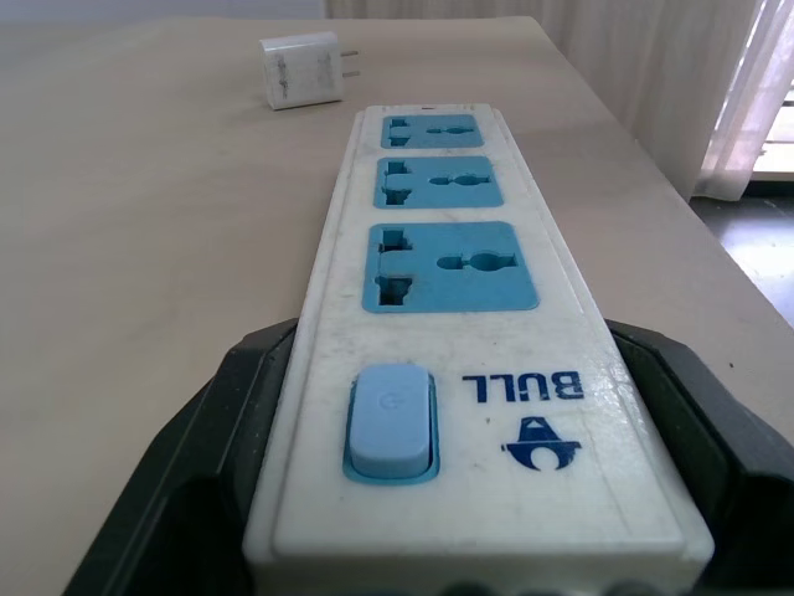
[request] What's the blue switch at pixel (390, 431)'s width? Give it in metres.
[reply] 0.012 m
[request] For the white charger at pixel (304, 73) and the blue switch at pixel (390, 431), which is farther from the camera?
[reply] The white charger
